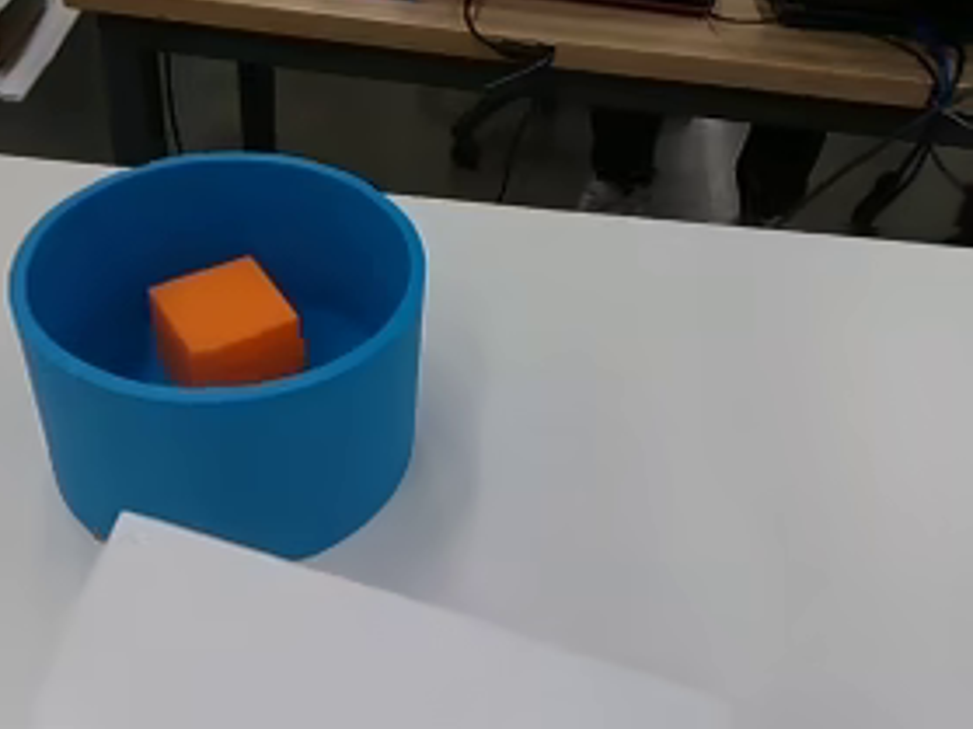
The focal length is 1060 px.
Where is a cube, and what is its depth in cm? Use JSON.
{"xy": [228, 319], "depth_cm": 46.1}
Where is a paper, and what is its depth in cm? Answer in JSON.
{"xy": [308, 654], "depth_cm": 25.5}
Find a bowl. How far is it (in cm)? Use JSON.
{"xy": [245, 444], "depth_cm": 39.3}
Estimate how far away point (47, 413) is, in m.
0.418
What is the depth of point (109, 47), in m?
1.199
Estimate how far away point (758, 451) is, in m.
0.513
